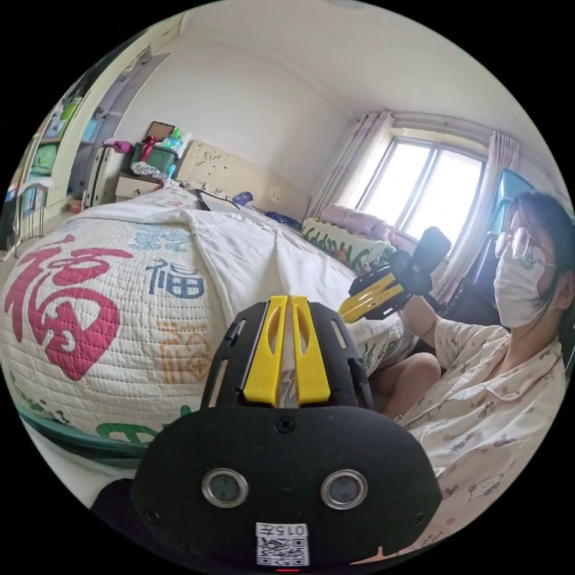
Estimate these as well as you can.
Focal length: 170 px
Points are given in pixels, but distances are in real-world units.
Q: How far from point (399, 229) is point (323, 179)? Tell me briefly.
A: Looks like 1.86 meters.
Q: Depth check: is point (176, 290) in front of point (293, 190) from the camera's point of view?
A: yes
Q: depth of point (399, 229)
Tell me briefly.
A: 2.19 meters from the camera.
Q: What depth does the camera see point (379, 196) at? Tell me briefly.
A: Roughly 2.48 meters.
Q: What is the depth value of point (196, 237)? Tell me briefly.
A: That's 0.46 meters.
